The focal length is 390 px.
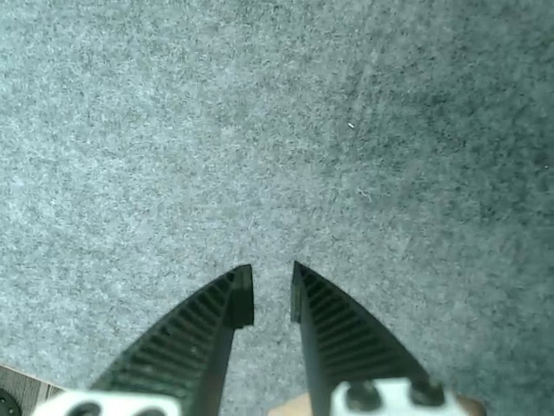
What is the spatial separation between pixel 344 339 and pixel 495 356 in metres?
0.170

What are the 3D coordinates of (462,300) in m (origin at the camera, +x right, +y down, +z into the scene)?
(0.103, 0.050, 0.216)

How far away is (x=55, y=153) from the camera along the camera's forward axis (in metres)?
0.230

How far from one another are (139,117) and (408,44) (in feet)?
0.484

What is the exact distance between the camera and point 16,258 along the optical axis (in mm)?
246

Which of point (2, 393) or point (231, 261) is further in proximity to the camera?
point (2, 393)

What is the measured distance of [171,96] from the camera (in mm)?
215

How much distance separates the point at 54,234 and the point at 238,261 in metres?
0.115

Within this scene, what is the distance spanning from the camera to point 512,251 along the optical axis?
0.210 metres

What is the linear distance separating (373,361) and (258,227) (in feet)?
0.470

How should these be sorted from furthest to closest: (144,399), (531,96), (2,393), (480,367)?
(2,393) > (480,367) > (531,96) > (144,399)

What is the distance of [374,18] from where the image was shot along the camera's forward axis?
196mm

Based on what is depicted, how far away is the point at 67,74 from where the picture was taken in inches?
8.65

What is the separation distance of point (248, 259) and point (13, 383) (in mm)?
1210

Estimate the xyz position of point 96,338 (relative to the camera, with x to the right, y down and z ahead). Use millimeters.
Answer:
(-114, 83, 251)

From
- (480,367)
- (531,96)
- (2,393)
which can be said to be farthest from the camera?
(2,393)

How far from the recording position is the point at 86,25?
213 mm

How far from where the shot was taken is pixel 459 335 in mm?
219

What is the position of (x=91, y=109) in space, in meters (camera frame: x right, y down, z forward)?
(-0.104, -0.056, 0.222)

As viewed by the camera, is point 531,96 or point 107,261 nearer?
point 531,96

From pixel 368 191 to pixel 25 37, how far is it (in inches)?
8.22

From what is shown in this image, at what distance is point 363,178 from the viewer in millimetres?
211
